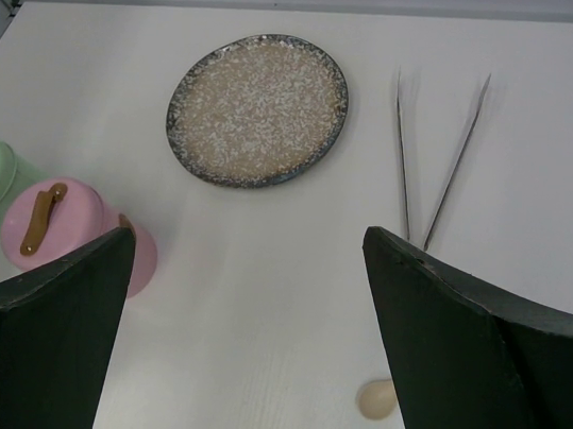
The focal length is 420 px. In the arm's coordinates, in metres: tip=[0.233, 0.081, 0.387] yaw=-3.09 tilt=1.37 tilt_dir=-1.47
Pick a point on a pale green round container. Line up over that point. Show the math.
Pale green round container: pixel (6, 174)
Spot straight below the gripper: (317, 348)
Offset right in the picture ≈ -0.343 m
Offset up in the picture ≈ 0.181 m
Picture right, in the arm's axes = (cos(yaw), sin(yaw)) = (cos(-3.09), sin(-3.09)) = (-0.999, -0.052)
Picture up, in the arm's axes = (-sin(yaw), cos(yaw)) = (0.052, -0.999)
Move = offset right * picture right + offset up * picture up = -0.343 * (-0.999, -0.052) + 0.181 * (0.052, -0.999) = (0.352, -0.163) m
Target = tip + move = (0.233, 0.081) + (0.352, -0.163) = (0.585, -0.082) m
Length of the move = sqrt(0.352^2 + (-0.163)^2) = 0.388 m
Lined up before the move (within 0.02 m)? 0.388 >= 0.02, so no
